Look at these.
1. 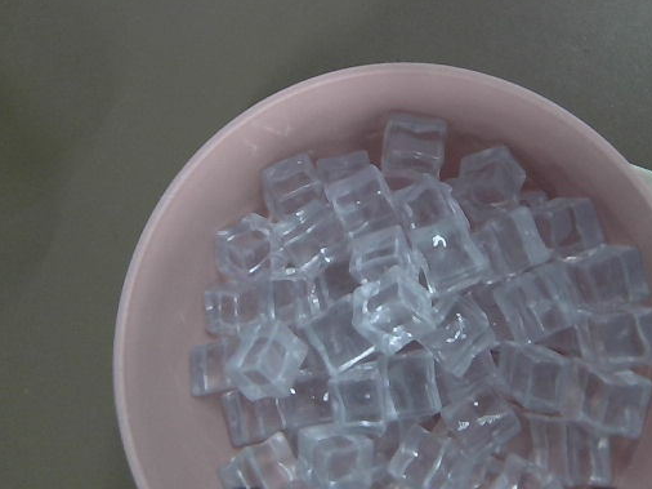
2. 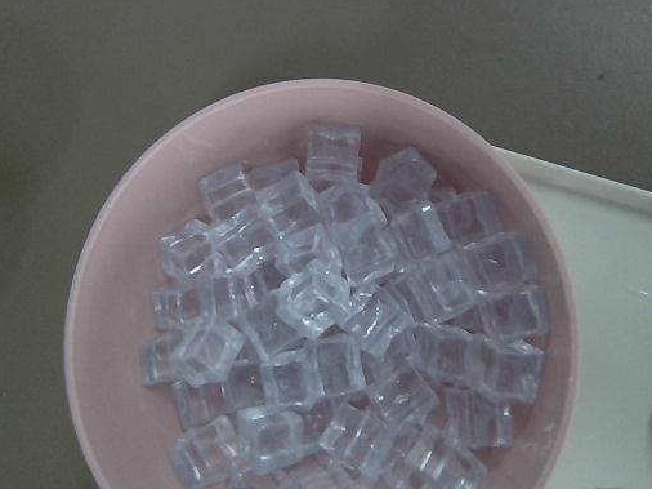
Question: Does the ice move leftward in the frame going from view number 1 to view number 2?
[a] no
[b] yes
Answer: [b]

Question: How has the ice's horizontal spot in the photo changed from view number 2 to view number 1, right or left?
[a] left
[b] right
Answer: [b]

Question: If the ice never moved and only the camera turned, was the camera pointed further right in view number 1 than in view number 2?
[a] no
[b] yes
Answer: [a]

